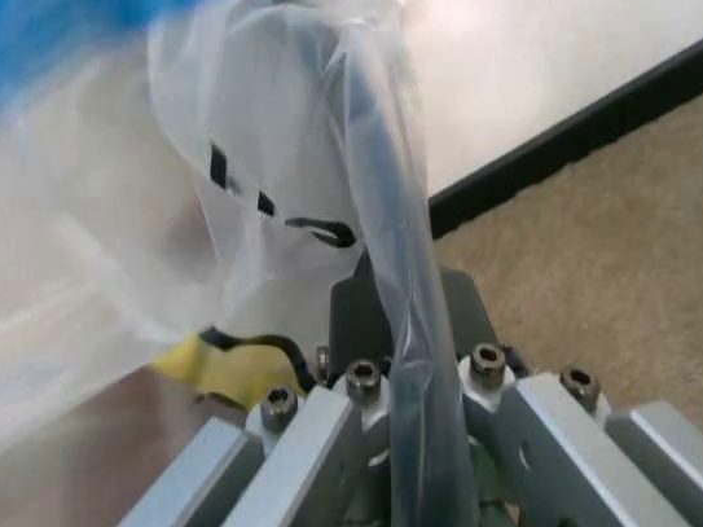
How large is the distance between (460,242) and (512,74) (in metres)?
0.16

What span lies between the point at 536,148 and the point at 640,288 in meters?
0.15

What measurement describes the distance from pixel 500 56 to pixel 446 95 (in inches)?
2.31

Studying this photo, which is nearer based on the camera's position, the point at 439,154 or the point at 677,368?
the point at 677,368

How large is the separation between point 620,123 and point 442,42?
0.23 m

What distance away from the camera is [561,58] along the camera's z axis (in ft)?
1.41

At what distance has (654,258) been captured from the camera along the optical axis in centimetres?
40.4

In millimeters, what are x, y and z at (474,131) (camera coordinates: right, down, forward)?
(135, -109, 463)

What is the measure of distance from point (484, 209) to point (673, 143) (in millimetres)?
199

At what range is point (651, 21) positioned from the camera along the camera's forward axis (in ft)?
1.38

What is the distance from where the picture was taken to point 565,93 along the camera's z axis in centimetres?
45.1

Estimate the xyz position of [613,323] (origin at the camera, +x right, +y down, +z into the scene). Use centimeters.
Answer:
(24.5, 4.2, 39.4)

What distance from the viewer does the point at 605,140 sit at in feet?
1.58

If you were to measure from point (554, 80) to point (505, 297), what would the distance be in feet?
0.58

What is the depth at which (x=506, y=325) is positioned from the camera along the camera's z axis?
445 millimetres

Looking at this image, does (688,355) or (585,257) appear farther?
(585,257)

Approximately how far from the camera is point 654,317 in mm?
380

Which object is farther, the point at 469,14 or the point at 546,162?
the point at 546,162

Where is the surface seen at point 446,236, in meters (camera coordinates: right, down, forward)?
(0.119, -0.026, 0.533)

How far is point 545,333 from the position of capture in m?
0.42

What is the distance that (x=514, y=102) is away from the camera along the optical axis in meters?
0.45
